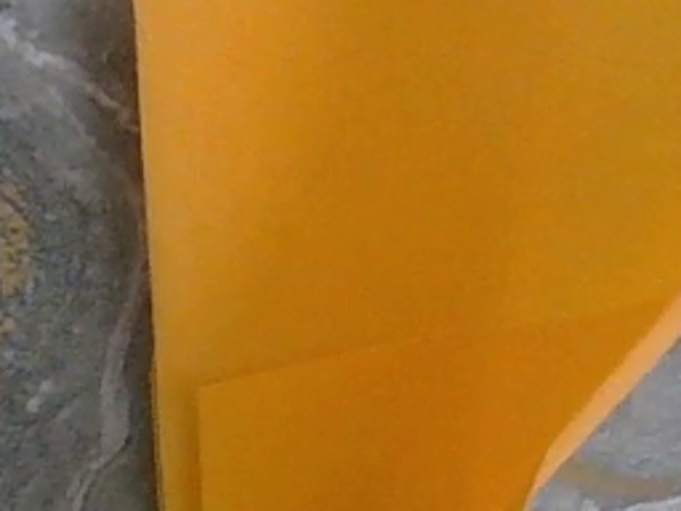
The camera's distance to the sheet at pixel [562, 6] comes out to 0.09 meters.
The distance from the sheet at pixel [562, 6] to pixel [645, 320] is 0.03 meters.
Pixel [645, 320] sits 0.10 meters from the camera.
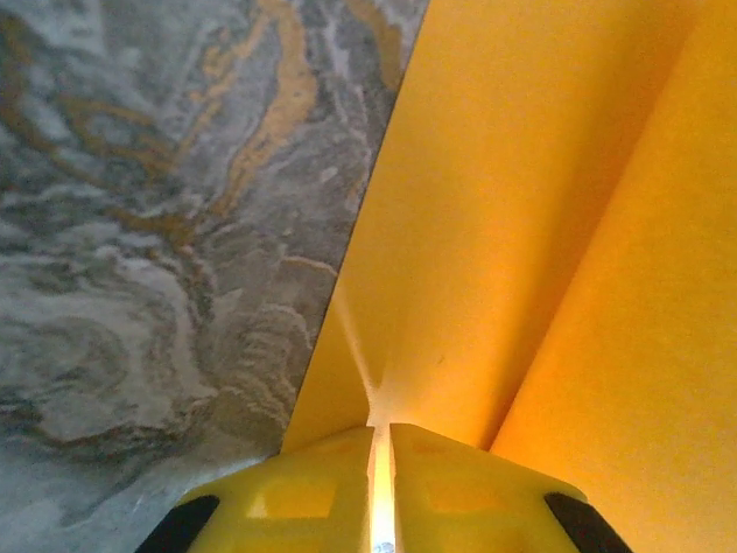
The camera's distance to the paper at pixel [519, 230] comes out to 0.08 meters.
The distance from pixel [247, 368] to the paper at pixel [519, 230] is 0.05 meters.
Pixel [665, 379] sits 0.08 meters from the camera.
